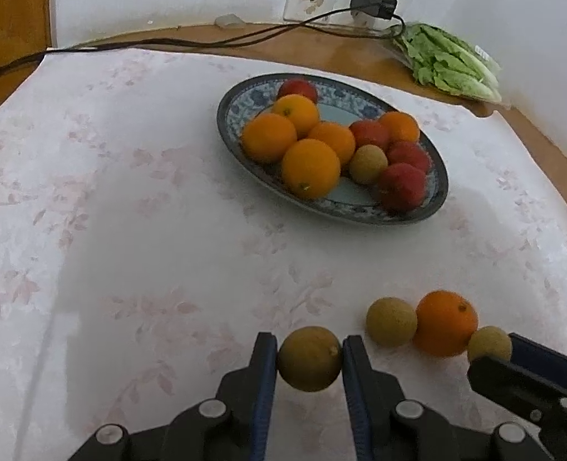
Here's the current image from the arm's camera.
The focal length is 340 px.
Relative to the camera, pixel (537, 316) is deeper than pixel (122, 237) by 31 mm.
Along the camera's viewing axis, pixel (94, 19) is 308 mm out.
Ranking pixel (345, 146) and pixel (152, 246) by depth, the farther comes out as pixel (345, 146).
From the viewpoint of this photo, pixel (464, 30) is 581 mm away.
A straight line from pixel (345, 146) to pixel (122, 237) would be 141 mm long.
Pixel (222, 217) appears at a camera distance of 185 mm.
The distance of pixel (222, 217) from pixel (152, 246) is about 42 mm.
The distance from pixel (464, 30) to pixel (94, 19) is 701 mm.
